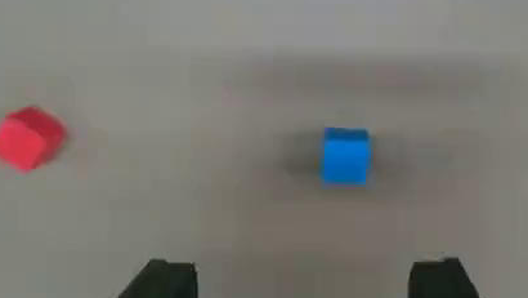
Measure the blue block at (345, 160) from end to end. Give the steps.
Physical span ≈ 4.6 cm
Edge pixels: (345, 128), (345, 185)
Apparent span = 185 - 128 = 57 px
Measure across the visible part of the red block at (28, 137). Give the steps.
Physical span ≈ 4.9 cm
Edge pixels: (13, 166), (43, 111)
Apparent span = √((43 - 13)² + (166 - 111)²) = 63 px
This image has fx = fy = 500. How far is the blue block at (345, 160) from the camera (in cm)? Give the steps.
Depth = focal length · physical span / apparent span = 500 · 4.6 / 57 = 40.4 cm
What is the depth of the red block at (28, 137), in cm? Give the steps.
Depth = focal length · physical span / apparent span = 500 · 4.9 / 63 = 38.9 cm
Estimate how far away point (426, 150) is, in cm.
42.5
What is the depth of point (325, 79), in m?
0.409
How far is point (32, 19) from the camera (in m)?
0.395
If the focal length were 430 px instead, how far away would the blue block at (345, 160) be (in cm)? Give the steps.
Depth = focal length · physical span / apparent span = 430 · 4.6 / 57 = 34.7 cm
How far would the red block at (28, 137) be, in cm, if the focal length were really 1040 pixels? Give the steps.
Depth = focal length · physical span / apparent span = 1040 · 4.9 / 63 = 80.9 cm
